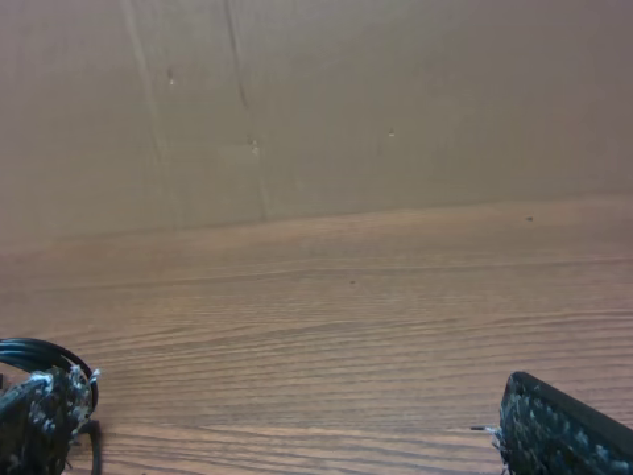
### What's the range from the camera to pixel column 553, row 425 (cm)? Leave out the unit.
8.0

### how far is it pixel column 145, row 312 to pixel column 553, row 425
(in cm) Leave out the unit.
45.6

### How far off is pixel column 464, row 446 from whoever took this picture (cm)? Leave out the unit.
27.9

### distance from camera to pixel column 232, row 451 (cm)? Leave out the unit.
29.6

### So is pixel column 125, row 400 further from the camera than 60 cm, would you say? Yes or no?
no

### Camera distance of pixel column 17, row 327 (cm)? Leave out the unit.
47.3

